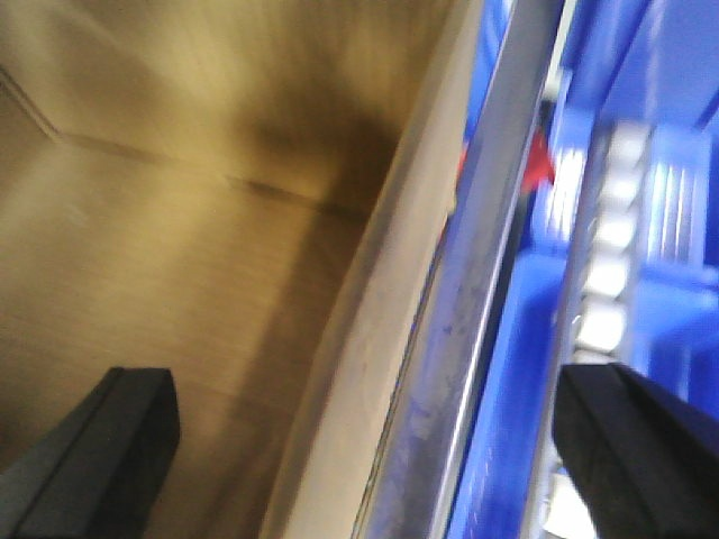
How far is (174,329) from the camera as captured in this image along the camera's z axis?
0.334m

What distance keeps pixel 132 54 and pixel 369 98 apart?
0.141 m

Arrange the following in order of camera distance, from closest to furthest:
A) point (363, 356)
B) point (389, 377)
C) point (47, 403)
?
1. point (363, 356)
2. point (389, 377)
3. point (47, 403)

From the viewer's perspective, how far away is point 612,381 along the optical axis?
0.100 meters

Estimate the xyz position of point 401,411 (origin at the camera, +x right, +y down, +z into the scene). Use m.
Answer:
(0.022, 0.083, 0.288)

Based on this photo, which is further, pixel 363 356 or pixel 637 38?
pixel 637 38

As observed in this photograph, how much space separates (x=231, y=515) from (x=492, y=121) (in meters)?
0.287

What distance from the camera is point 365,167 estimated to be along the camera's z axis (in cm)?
34.6

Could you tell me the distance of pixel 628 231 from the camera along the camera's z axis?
0.386 m

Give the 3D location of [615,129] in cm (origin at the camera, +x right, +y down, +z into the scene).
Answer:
(19.3, -9.2, 42.0)

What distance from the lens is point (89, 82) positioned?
35.3cm

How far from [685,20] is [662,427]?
1.093 feet

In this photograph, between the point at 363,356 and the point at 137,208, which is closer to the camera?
the point at 363,356

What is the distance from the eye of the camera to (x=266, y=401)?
31.0 cm

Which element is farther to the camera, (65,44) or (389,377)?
(65,44)

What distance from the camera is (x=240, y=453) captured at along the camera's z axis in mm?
297

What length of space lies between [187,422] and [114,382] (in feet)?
0.716

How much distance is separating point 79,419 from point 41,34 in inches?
12.43

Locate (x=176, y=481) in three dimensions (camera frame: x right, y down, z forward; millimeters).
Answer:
(-94, 120, 292)

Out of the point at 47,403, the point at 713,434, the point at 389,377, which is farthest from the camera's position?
the point at 47,403

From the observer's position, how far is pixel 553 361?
0.349 metres

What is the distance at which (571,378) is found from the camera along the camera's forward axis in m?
0.103

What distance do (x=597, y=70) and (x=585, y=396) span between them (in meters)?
0.357
